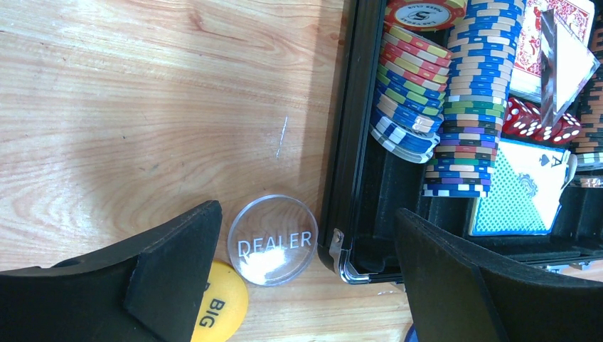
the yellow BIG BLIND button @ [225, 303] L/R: left
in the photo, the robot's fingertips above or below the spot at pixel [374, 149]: below
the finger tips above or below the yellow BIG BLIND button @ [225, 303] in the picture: above
